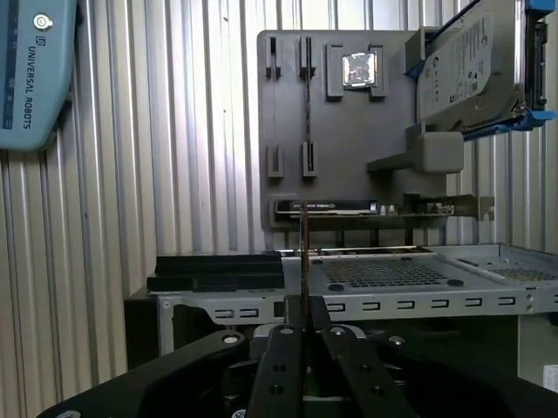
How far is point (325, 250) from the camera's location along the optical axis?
1.233 ft

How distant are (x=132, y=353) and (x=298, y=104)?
0.278m

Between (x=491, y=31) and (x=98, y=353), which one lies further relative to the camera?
(x=98, y=353)

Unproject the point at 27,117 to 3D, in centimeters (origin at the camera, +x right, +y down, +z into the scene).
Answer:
(-24.3, -9.3, 32.8)

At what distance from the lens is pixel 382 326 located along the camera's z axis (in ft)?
0.756

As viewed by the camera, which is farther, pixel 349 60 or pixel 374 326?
pixel 349 60

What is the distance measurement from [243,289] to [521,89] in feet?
0.749

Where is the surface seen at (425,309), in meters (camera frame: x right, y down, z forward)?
(0.091, 0.061, 0.216)

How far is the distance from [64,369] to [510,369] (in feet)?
1.411

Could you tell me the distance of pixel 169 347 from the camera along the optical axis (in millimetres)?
215

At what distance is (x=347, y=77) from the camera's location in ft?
1.184

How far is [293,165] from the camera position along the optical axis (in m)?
0.367

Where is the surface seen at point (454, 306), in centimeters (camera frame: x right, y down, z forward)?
(11.1, 5.9, 21.7)

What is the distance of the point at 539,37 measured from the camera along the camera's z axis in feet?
0.745

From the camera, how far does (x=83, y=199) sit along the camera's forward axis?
36.9 centimetres

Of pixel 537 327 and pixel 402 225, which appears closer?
pixel 537 327

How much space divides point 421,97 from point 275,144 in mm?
159

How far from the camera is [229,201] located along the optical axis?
0.375 metres

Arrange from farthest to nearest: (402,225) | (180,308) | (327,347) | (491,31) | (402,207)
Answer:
(402,225), (402,207), (491,31), (180,308), (327,347)

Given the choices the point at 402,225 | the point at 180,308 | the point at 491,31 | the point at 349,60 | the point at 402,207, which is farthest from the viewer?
the point at 402,225

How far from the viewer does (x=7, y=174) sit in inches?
14.38

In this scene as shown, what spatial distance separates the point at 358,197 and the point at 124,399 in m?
0.327

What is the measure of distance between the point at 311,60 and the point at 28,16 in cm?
27.3
